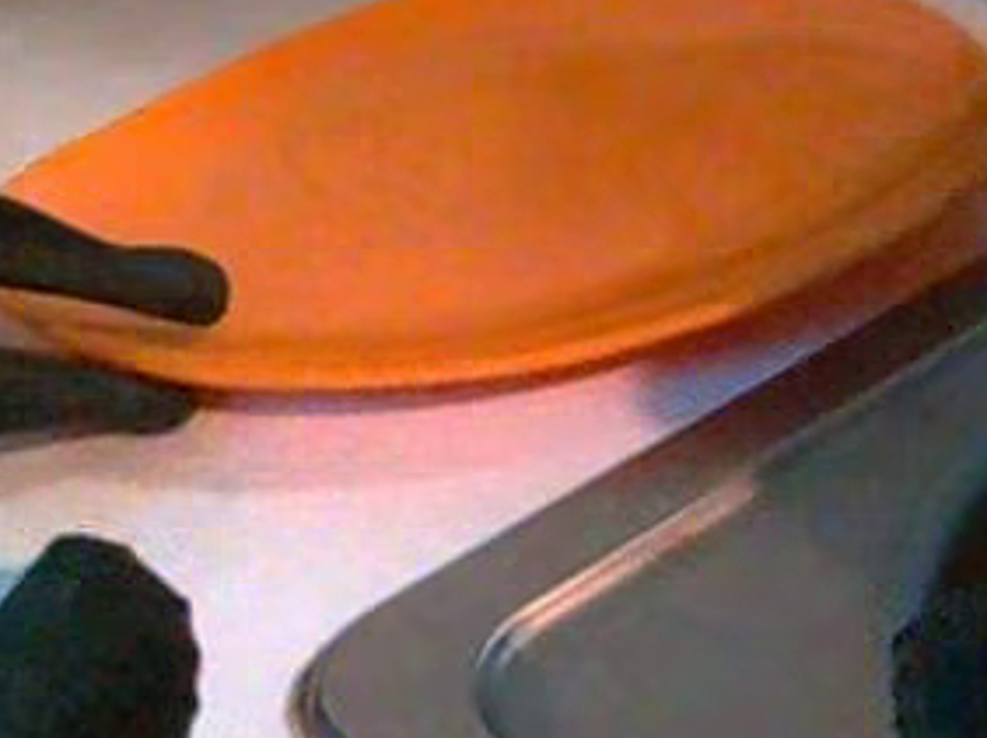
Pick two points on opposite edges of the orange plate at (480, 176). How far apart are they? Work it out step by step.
True span ~ 21.9 cm
Endpoints: (25, 316), (959, 31)
Span in pixels = sqrt((959 - 25)**2 + (316 - 31)**2) = 977 px
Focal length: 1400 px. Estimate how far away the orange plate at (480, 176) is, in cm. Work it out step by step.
Depth = focal length * true span / span in pixels = 1400 * 21.9 / 977 = 31.4 cm
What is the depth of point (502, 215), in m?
0.32
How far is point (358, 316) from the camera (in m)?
0.30
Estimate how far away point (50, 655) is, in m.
0.08
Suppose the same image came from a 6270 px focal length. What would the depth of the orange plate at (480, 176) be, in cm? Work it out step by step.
Depth = focal length * true span / span in pixels = 6270 * 21.9 / 977 = 140.5 cm
